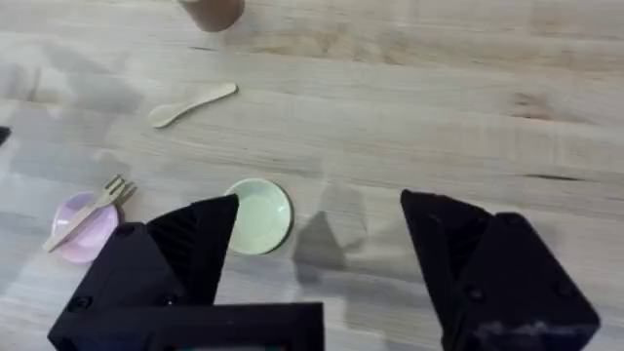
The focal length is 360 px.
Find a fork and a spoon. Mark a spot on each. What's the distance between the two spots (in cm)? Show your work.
Fork: at (113, 189), depth ~ 40.9 cm
Spoon: at (166, 113), depth ~ 41.4 cm
Gap across the image ~ 10.6 cm
Depth gap = 41.4 - 40.9 = 0.5 cm
Distance = sqrt(gap across the image**2 + depth gap**2) = sqrt(10.6**2 + 0.5**2) = 10.6 cm
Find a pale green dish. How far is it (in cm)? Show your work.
Position in the image: (263, 223)
Edge pixels: (257, 179), (262, 253)
Size in the image = sqrt((262 - 257)**2 + (253 - 179)**2) = 74 px
Real size ~ 7.7 cm
Distance from the camera = focal length * real size / size in the image = 360 * 7.7 / 74 = 37.5 cm
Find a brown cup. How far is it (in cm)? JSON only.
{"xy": [215, 14], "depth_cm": 40.1}
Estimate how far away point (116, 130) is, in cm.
42.3
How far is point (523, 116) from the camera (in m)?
0.362
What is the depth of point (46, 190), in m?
0.422
